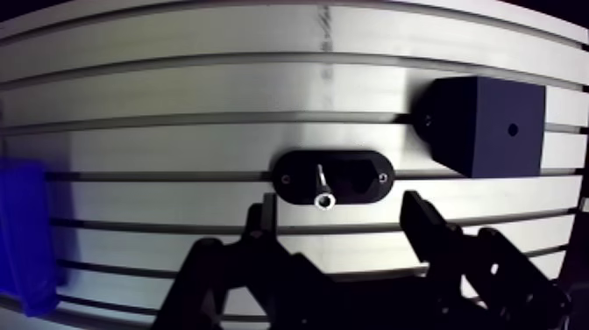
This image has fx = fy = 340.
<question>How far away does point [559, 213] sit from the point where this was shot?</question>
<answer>Its depth is about 30.5 cm.</answer>
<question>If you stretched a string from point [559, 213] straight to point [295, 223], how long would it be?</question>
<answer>It comes to 32.8 cm.</answer>
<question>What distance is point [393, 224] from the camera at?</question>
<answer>Roughly 30.4 cm from the viewpoint.</answer>
